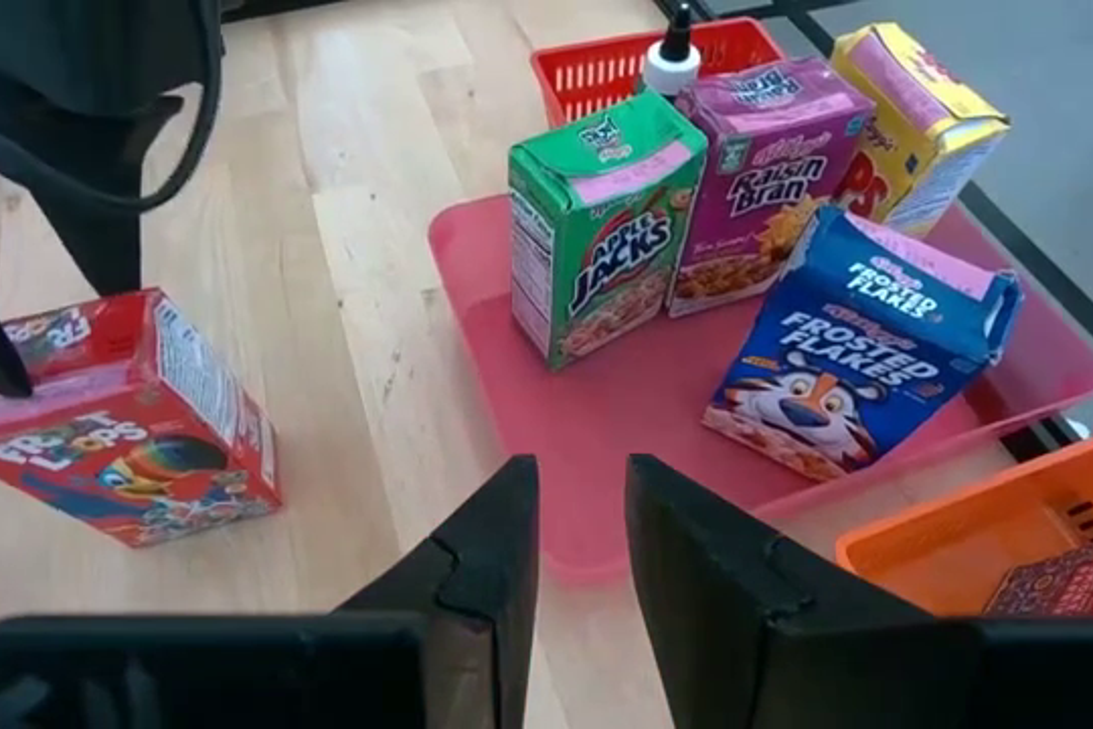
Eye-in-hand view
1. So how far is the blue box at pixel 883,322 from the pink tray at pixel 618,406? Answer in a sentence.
The blue box at pixel 883,322 and the pink tray at pixel 618,406 are 14.1 centimeters apart.
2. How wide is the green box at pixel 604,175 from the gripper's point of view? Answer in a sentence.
For the green box at pixel 604,175, the width is 8.0 centimeters.
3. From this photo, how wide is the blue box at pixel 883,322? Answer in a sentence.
The blue box at pixel 883,322 is approximately 7.1 centimeters in width.
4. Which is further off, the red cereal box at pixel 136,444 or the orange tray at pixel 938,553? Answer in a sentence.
Measured from the camera, the farther of the red cereal box at pixel 136,444 and the orange tray at pixel 938,553 is the orange tray.
